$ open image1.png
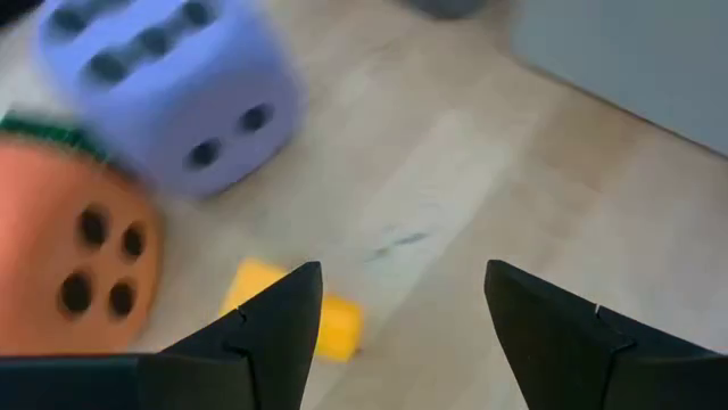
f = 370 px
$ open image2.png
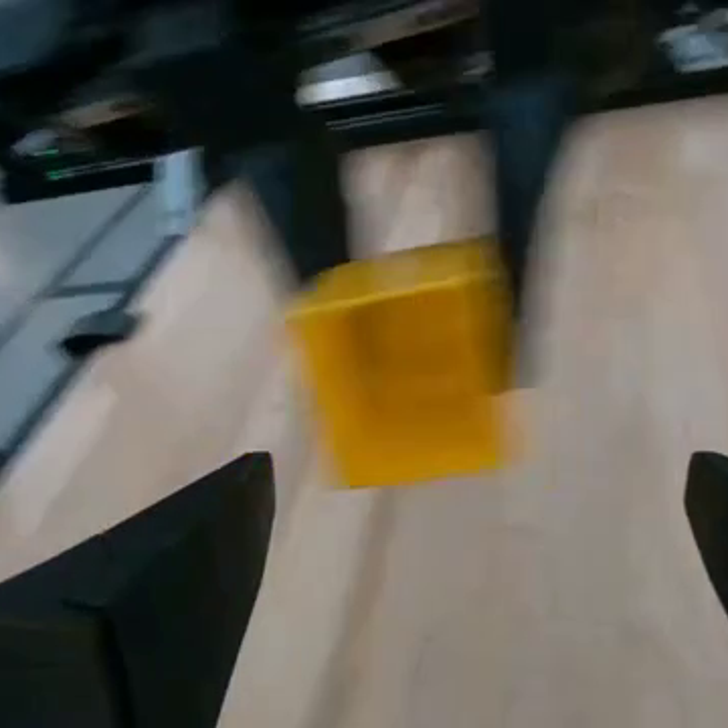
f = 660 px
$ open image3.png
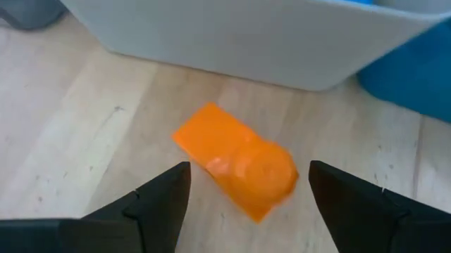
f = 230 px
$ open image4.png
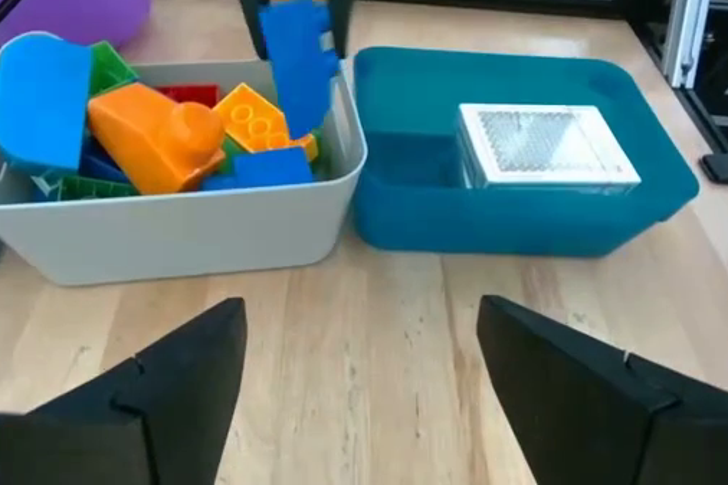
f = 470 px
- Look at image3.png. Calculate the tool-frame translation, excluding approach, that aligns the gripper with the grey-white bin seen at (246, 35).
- Left 0.1 centimeters / up 6.0 centimeters.
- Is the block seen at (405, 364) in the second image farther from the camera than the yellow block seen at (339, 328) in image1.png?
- Nope.
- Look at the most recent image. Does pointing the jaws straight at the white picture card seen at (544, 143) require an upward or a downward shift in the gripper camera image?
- Up.
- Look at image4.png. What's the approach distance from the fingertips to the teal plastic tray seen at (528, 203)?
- 13.9 centimeters.
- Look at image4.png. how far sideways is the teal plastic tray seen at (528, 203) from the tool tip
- Right 10.1 centimeters.
